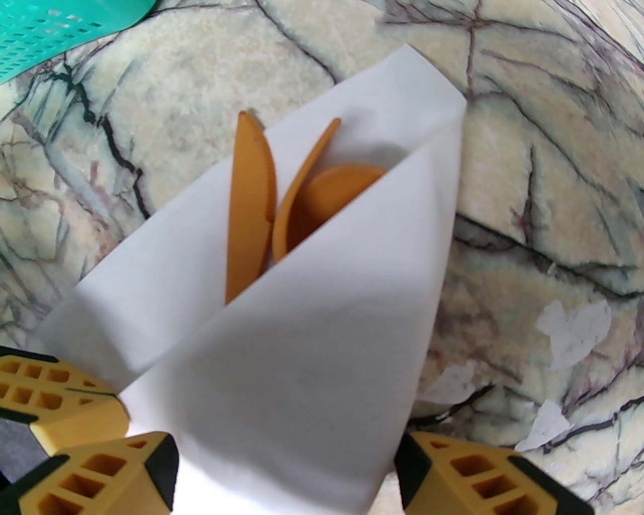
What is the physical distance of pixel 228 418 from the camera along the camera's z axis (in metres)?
0.091

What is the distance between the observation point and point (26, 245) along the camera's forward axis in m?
0.134

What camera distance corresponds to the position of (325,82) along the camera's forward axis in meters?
0.096

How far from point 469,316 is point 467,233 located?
2.4cm

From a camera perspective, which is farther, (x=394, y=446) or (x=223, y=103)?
(x=223, y=103)

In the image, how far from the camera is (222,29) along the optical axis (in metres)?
0.105

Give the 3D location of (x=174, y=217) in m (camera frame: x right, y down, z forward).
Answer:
(-0.039, -0.015, 0.109)

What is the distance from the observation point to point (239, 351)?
90 mm

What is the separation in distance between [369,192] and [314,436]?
65mm

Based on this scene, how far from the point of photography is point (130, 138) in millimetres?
115

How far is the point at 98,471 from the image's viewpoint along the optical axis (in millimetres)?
65

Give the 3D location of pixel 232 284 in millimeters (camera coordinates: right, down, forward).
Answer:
(-17, 7, 100)

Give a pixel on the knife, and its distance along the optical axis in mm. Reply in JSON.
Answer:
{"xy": [249, 201], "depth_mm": 98}

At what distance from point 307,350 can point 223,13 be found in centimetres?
12.7

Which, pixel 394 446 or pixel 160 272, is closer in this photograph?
pixel 394 446

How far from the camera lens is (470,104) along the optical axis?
0.085 meters

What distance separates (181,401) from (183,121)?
9.5 cm
